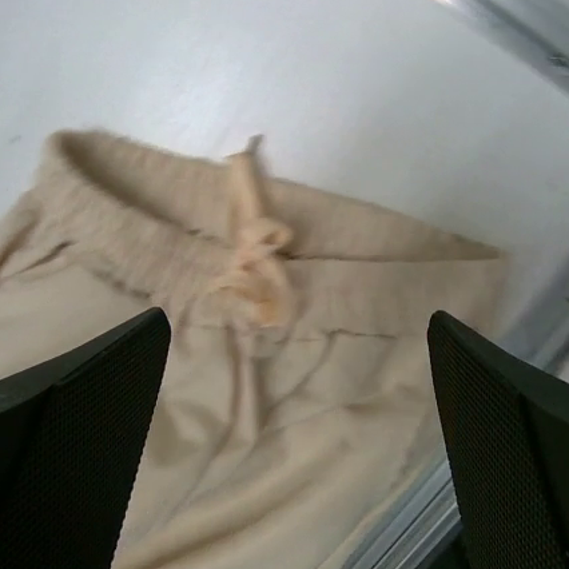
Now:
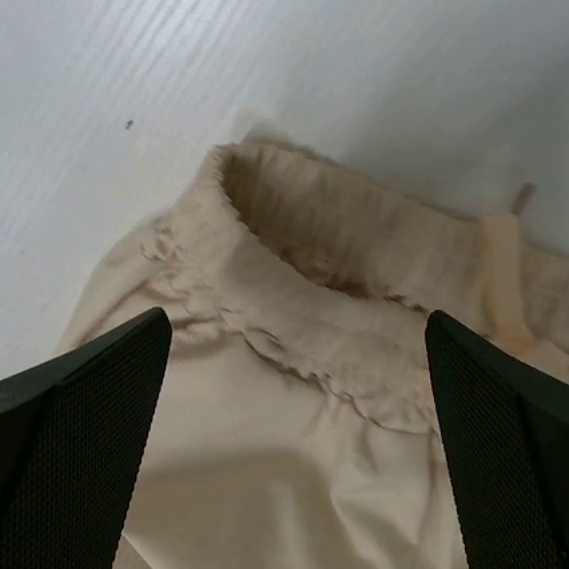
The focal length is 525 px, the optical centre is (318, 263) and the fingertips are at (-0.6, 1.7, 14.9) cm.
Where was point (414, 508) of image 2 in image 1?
[223, 391]
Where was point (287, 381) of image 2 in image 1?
[114, 292]
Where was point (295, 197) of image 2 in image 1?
[116, 166]
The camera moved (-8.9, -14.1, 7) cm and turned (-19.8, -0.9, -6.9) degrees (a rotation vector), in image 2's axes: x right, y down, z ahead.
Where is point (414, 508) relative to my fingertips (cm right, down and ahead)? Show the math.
In image 1: (223, 391)
Lens distortion: small
Without the rotation = (223, 391) rotated by (19.8, 0.9, 6.9) degrees = (230, 196)
Shift in y = 196 - 508 = -312 px
Pixels from centre = 196 - 263 = -67 px
Depth = (focal length * move down - pixels from centre * move ahead) / shift = (525 * (-14.1) - (-67) * 7) / (-312) = (-7402.5 - (-469)) / (-312) = -6933.5 / (-312) = 22.2 cm
Right of the camera = (x - centre x) * depth / focal length = (414 - 318) * 22.2 / 525 = 4.1 cm
Down from the camera = (y - centre y) * depth / focal length = (508 - 263) * 22.2 / 525 = 10.4 cm
From the fingertips = (right, down, depth) - fingertips = (4.1, 10.4, 22.2) - (-0.6, 1.7, 14.9) = (4.7, 8.7, 7.3) cm
Between the fingers? no
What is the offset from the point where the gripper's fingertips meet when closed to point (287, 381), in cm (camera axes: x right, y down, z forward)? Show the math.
In image 1: (114, 292)
Lens distortion: small
Without the rotation = (114, 292) rotated by (19.8, 0.9, 6.9) degrees = (123, 81)
Shift in y = 81 - 381 = -300 px
Pixels from centre = 81 - 263 = -182 px
Depth = (focal length * move down - pixels from centre * move ahead) / shift = (525 * (-14.1) - (-182) * 7) / (-300) = (-7402.5 - (-1274)) / (-300) = -6128.5 / (-300) = 20.4 cm
Right of the camera = (x - centre x) * depth / focal length = (287 - 318) * 20.4 / 525 = -1.2 cm
Down from the camera = (y - centre y) * depth / focal length = (381 - 263) * 20.4 / 525 = 4.6 cm
From the fingertips = (right, down, depth) - fingertips = (-1.2, 4.6, 20.4) - (-0.6, 1.7, 14.9) = (-0.6, 2.9, 5.5) cm
Between the fingers? no
